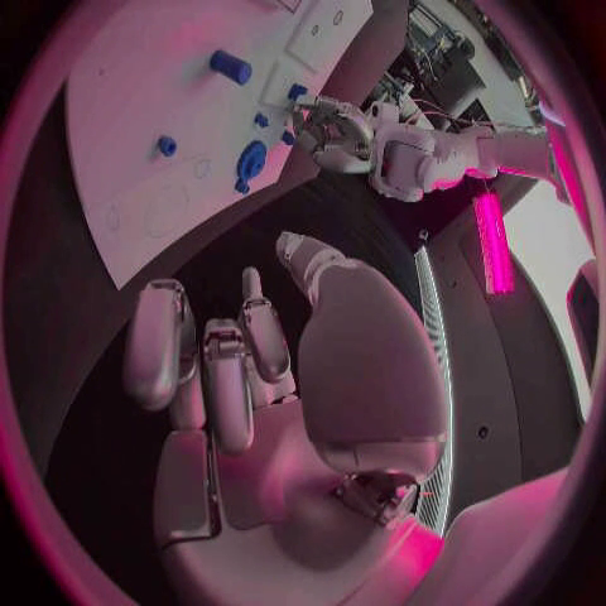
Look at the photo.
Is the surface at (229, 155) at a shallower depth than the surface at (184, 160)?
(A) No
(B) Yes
(A) No
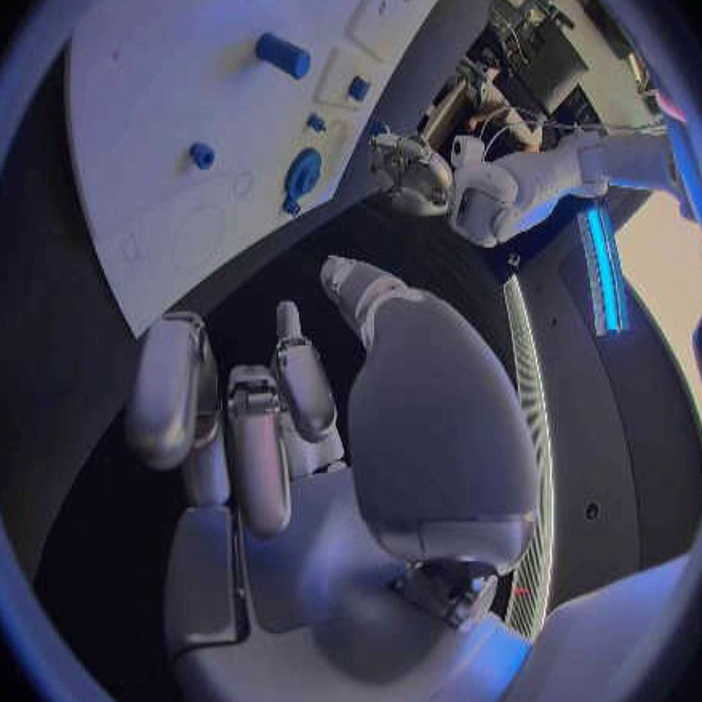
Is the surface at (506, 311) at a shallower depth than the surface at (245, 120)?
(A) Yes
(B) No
(B) No
